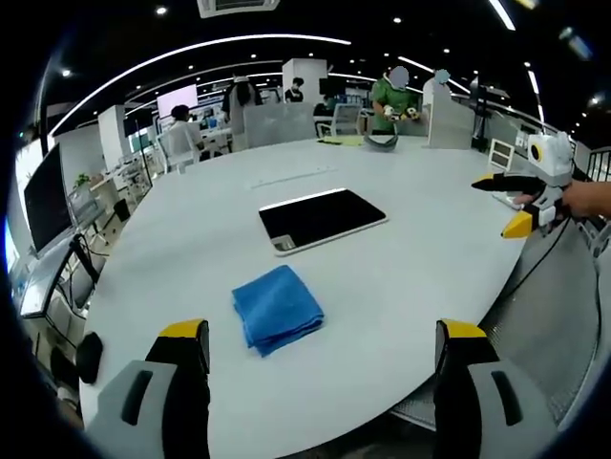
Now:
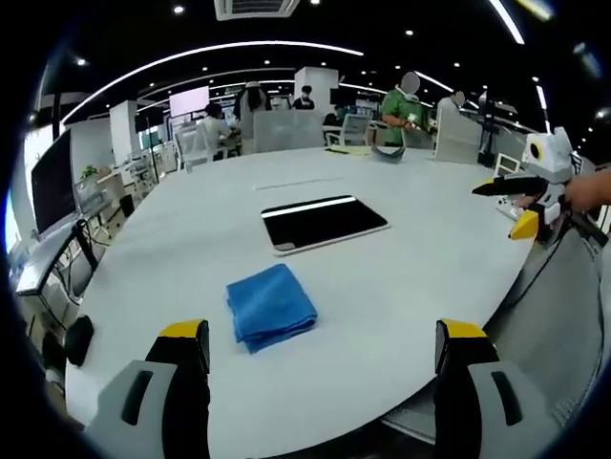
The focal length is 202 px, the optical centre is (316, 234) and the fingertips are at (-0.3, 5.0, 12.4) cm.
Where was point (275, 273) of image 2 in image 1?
[279, 275]
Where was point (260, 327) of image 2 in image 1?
[269, 331]
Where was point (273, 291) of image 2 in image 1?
[279, 293]
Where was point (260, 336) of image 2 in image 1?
[270, 339]
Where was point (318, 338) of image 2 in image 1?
[324, 338]
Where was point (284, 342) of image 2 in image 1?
[292, 344]
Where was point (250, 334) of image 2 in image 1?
[261, 338]
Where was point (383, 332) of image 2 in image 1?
[386, 328]
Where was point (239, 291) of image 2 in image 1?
[244, 295]
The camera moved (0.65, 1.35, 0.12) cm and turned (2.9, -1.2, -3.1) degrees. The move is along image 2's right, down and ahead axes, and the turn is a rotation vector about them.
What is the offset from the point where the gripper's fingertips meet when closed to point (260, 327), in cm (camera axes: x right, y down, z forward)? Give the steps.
Match in image 1: (269, 331)
Lens distortion: small
Without the rotation = (269, 331) rotated by (-2.9, 1.2, 3.1) degrees = (267, 341)
Parallax in y = 341 - 327 = 14 px
Pixels from centre = 341 - 234 = 107 px
Depth = (focal length * move down - pixels from centre * move ahead) / parallax = (202 * 1.35 - 107 * 0.12) / 14 = (272.7 - 12.84) / 14 = 259.86 / 14 = 18.6 cm
Right of the camera ≈ -5.7 cm
Down from the camera ≈ 9.5 cm
From the fingertips = (right, down, depth) - fingertips = (-5.7, 9.5, 18.6) - (-0.3, 5.0, 12.4) = (-5.4, 4.5, 6.2) cm
Would closing now pinch that exact spot? no
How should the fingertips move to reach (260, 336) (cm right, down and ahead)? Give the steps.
Match in image 1: (270, 339)
Lens distortion: too large to triangulate
Estimated depth ≈ 18.3 cm
Right of the camera ≈ -5.7 cm
Down from the camera ≈ 10.4 cm
From the fingertips = (right, down, depth) - fingertips = (-5.7, 10.4, 18.3) - (-0.3, 5.0, 12.4) = (-5.4, 5.4, 5.9) cm
Would closing now pinch that exact spot? no
